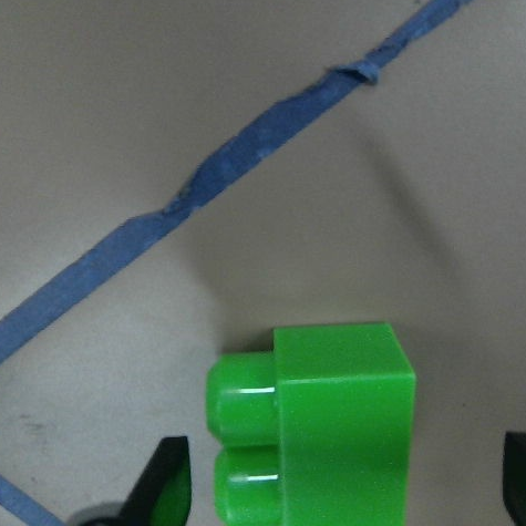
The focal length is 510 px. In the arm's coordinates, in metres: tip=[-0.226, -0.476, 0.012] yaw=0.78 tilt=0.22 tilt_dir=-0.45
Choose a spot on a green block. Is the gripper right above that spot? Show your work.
Green block: at (315, 427)
Spot straight below the gripper: (344, 449)
Offset right in the image ≈ -0.011 m
Offset up in the image ≈ 0.018 m
Image right, in the arm's axes = (cos(yaw), sin(yaw)) = (cos(0.78), sin(0.78)) = (0.711, 0.703)
Image up, in the arm's axes = (-sin(yaw), cos(yaw)) = (-0.703, 0.711)
Move = offset right × image right + offset up × image up = -0.011 × (0.711, 0.703) + 0.018 × (-0.703, 0.711) = (-0.020, 0.005) m
New position = tip + move = (-0.226, -0.476) + (-0.020, 0.005) = (-0.246, -0.471) m
Length of the move = √((-0.020)² + 0.005²) = 0.021 m
Lined up (within 0.02 m)? 0.021 ≥ 0.02, so no
